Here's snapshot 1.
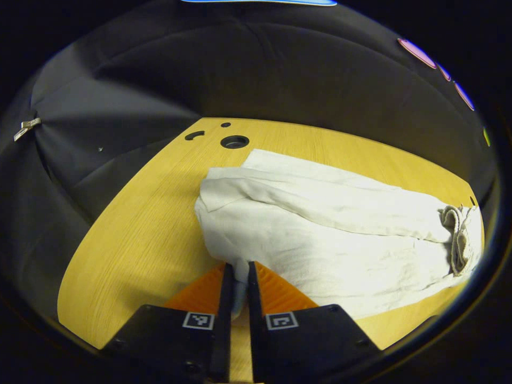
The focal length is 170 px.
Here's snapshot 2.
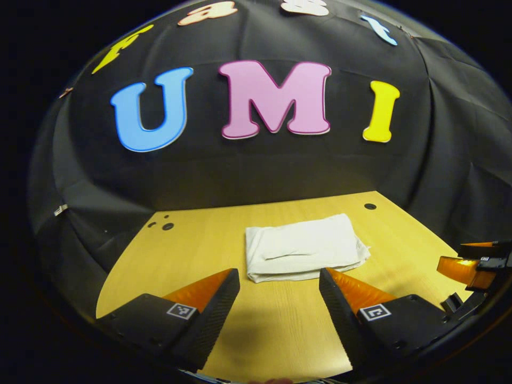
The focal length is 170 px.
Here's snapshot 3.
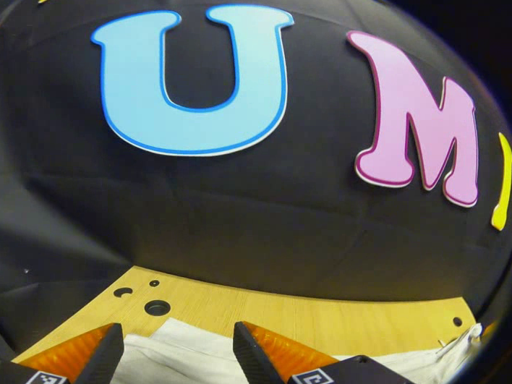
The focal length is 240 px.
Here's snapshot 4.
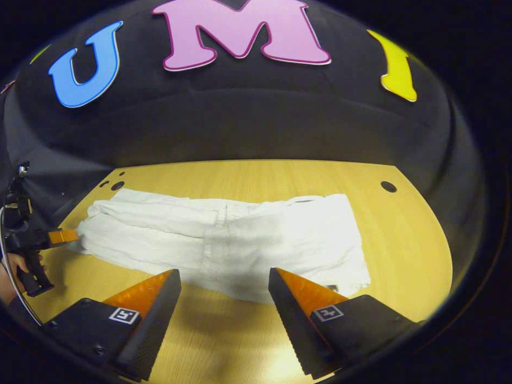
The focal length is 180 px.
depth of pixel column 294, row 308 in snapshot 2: 11.0 inches
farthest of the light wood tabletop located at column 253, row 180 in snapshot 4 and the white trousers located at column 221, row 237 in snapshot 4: the light wood tabletop
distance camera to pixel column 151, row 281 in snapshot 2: 14.6 inches
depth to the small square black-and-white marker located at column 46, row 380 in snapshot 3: 1.1 inches
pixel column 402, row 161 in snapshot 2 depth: 22.9 inches
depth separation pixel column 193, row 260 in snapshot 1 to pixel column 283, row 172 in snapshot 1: 4.0 inches
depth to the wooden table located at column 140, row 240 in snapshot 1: 6.3 inches
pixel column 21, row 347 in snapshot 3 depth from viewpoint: 10.5 inches
